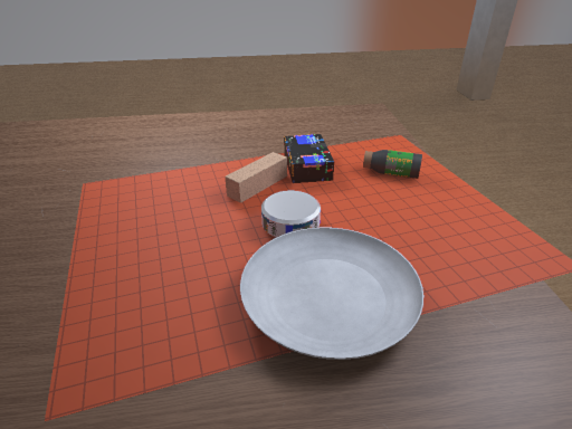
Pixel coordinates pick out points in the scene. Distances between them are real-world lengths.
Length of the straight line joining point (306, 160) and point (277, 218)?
17.1 cm
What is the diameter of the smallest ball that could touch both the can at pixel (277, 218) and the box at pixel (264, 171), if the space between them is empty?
5.5 cm
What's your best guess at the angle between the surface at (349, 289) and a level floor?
0 degrees
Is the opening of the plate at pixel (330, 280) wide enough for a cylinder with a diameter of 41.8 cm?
no
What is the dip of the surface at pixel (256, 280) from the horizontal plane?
29 degrees
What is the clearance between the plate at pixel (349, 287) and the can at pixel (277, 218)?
0.8 cm
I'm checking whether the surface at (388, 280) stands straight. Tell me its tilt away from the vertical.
68 degrees
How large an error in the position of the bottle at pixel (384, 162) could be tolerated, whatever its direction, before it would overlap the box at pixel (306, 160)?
5.7 cm
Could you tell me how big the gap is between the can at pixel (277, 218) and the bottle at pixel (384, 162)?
15.7 cm
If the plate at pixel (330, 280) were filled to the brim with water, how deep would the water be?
2.4 cm
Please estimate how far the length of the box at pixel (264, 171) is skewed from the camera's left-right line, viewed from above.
49 degrees
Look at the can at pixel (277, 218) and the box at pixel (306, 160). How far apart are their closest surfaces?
7.6 cm
